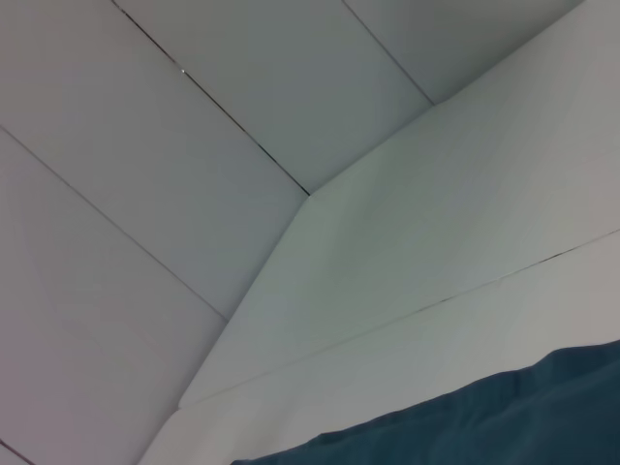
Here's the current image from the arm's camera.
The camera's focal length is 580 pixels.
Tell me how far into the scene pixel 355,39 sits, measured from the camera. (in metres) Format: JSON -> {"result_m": 1.063}
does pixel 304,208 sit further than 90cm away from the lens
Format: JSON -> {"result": true}
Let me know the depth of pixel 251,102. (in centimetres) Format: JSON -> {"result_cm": 122.7}
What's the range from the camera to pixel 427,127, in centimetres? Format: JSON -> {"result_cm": 103.7}
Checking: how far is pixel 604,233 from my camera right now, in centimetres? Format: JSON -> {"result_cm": 44.6}
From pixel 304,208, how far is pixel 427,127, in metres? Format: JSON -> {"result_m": 0.362}
